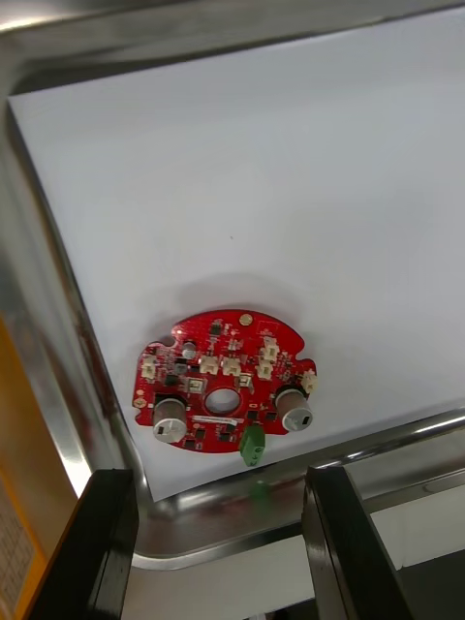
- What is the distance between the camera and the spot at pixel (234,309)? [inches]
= 7.5
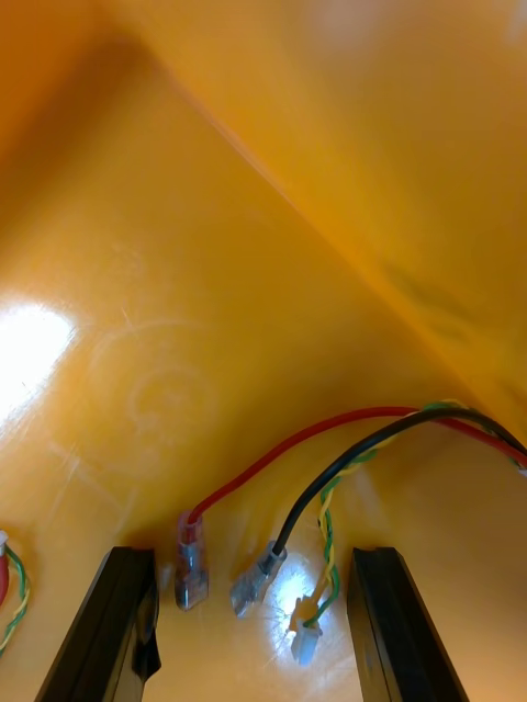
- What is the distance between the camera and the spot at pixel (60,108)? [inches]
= 3.1
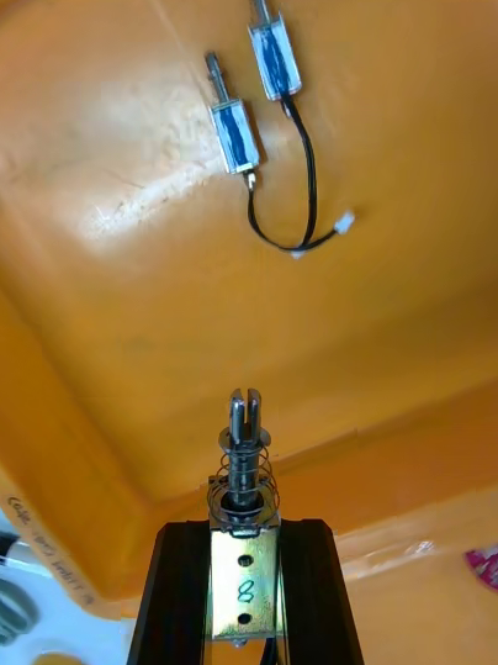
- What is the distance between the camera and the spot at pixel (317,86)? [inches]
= 8.3
